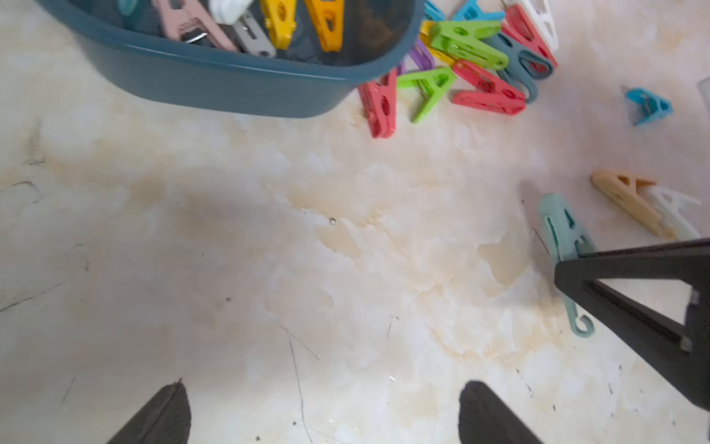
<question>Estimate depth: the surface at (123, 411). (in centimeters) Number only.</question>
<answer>14.6</answer>
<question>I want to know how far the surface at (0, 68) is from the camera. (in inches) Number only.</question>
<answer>5.7</answer>
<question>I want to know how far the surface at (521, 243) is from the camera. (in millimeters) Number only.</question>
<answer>255</answer>
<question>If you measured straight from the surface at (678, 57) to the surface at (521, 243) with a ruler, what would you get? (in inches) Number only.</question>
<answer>11.6</answer>
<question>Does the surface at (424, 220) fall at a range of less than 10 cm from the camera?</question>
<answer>No.</answer>
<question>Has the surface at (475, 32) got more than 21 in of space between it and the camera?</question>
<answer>No.</answer>
